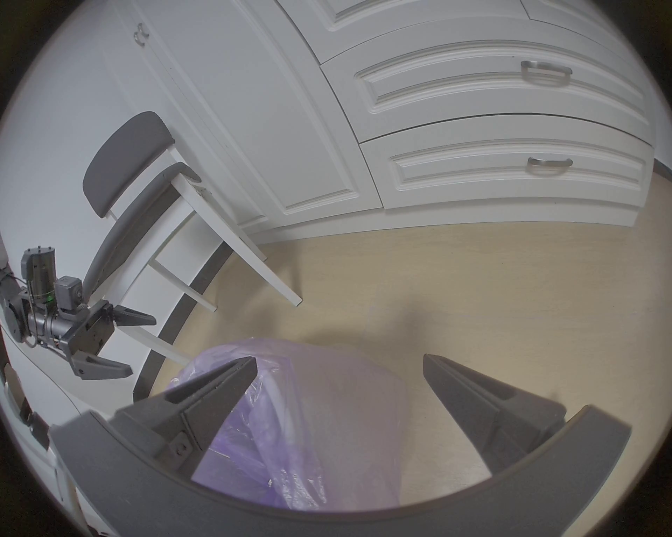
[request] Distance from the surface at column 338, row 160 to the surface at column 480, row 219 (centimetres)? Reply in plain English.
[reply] Close to 38.4 cm.
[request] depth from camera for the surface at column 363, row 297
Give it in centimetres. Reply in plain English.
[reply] The camera is 42.2 cm from the surface at column 363, row 297.
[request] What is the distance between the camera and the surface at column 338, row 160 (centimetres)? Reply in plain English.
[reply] 39.9 cm or so.
